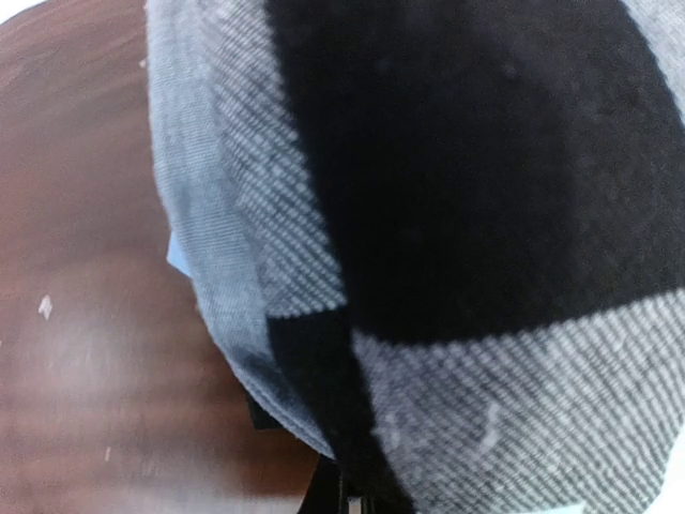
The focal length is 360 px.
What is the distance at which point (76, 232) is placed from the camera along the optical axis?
0.10m

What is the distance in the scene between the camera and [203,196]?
62 mm

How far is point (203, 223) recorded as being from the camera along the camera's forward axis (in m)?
0.06

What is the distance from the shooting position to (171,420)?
0.09 meters

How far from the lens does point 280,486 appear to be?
95 mm

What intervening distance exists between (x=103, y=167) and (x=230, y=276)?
8.1 cm

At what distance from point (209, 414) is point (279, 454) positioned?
2.4 centimetres

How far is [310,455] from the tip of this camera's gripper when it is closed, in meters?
0.01

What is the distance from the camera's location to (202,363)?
0.322ft

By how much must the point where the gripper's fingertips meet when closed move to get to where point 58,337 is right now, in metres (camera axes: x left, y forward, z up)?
(0.099, 0.001, 0.027)

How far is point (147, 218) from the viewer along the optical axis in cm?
10.3

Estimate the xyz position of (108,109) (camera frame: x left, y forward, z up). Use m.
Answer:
(0.088, 0.107, 0.054)

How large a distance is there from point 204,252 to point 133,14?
132 millimetres

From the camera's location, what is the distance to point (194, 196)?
0.06 m

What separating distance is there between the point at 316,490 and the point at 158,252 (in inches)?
3.18

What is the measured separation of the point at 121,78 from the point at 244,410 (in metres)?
0.13

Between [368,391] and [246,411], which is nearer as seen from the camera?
[368,391]

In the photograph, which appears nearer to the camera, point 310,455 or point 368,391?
point 368,391

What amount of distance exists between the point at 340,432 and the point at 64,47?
0.18 metres

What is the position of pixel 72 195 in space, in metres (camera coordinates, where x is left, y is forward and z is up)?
(0.097, 0.101, 0.021)

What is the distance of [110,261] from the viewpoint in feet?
0.33

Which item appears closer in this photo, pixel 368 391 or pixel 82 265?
pixel 368 391

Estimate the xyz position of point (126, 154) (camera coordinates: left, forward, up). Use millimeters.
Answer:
(75, 105, 34)

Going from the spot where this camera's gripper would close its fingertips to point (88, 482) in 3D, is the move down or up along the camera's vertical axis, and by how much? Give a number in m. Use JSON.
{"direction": "down", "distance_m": 0.025}
